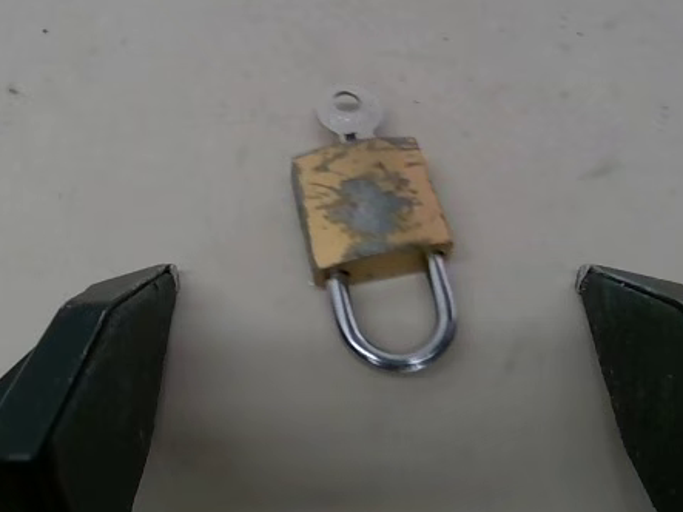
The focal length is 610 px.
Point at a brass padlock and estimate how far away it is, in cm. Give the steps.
Position in the image: (372, 219)
Endpoints: (307, 244), (443, 214)
Size in pixels = sqrt((443 - 307)^2 + (244 - 214)^2) = 139 px
Actual size ≈ 2.3 cm
Distance from the camera = focal length * actual size / size in pixels = 610 * 2.3 / 139 = 10.1 cm
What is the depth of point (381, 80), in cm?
12.4
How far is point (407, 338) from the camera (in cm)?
9.9
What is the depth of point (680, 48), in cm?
12.8
